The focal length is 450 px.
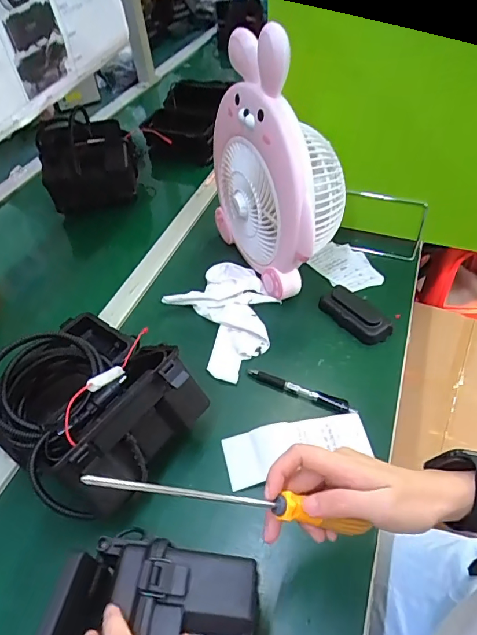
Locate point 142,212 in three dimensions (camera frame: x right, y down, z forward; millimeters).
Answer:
(-196, -214, 916)

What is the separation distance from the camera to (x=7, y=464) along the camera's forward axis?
0.516 m

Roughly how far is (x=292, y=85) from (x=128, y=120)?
1120 millimetres

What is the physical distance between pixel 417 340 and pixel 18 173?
1.093 metres

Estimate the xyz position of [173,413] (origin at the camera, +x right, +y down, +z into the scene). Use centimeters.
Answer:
(-6.9, 10.2, 48.1)

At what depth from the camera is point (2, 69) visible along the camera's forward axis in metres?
0.462

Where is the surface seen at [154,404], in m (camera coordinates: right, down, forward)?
(-0.087, 0.090, 0.467)

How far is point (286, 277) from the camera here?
63.7 centimetres

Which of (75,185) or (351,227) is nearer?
(351,227)

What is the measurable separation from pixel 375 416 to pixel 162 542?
29.3 cm

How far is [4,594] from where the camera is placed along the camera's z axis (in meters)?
0.448

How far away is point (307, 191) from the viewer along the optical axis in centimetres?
54.2

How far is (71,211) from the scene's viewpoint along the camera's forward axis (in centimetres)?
89.5

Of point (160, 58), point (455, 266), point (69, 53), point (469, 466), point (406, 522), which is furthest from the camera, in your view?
point (160, 58)

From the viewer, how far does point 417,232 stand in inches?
28.22

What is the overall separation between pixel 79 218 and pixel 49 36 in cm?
43.4

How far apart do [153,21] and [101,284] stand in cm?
174.7

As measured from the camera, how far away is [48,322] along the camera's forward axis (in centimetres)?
101.2

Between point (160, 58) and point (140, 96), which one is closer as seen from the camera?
point (140, 96)

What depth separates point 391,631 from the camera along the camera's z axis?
21.01 inches

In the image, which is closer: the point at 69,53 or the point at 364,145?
the point at 69,53

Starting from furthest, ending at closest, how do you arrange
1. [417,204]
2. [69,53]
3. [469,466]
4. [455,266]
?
1. [455,266]
2. [417,204]
3. [69,53]
4. [469,466]

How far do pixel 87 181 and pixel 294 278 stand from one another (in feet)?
1.475
